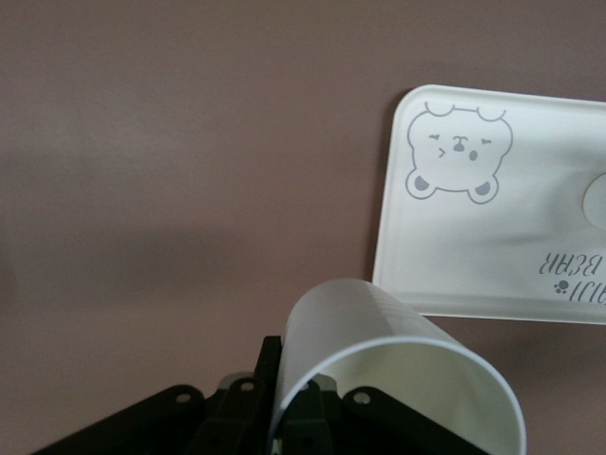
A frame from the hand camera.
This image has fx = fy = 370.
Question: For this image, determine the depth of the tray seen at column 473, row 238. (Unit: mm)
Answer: About 369 mm.

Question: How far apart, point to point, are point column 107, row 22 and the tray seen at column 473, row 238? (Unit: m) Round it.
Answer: About 0.39 m.

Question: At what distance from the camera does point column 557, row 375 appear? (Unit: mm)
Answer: About 413 mm.

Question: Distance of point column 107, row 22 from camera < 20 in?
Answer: Yes.

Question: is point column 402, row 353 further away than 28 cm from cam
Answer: No.

